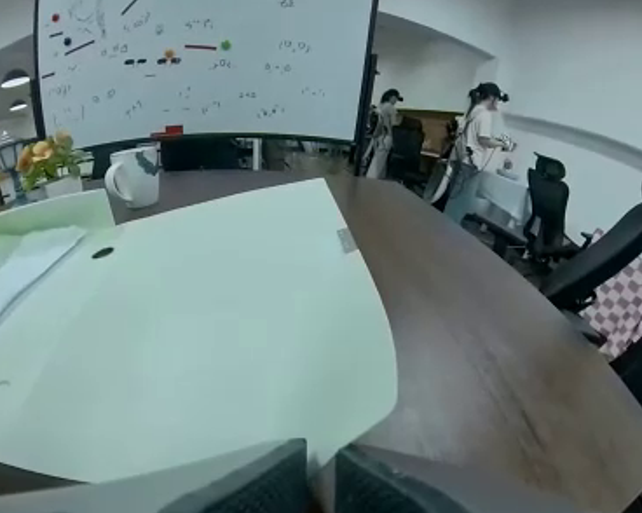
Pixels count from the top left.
Could you work out the distance between the spot at pixel (133, 273) and the spot at pixel (501, 276), in cm? Digits only.
41.6
From this vantage point, how far off is the folder at (182, 325), in cm? Digits only.
15.5
